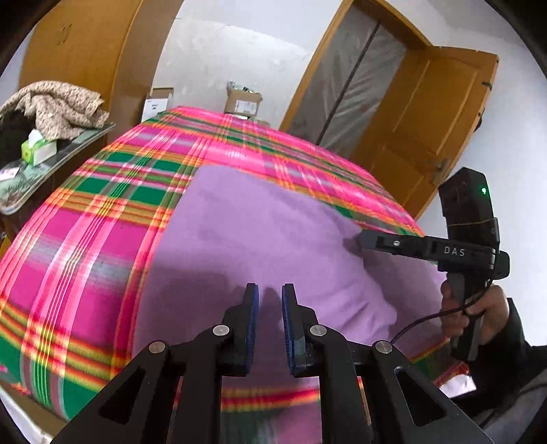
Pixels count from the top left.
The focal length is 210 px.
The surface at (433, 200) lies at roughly 99.6 cm from the camera.
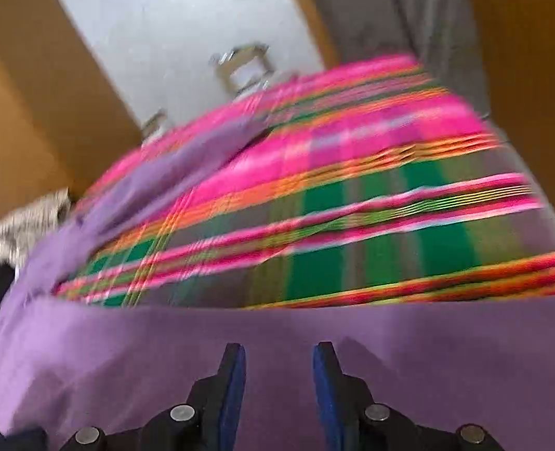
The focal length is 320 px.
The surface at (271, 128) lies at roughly 42.7 cm from the camera.
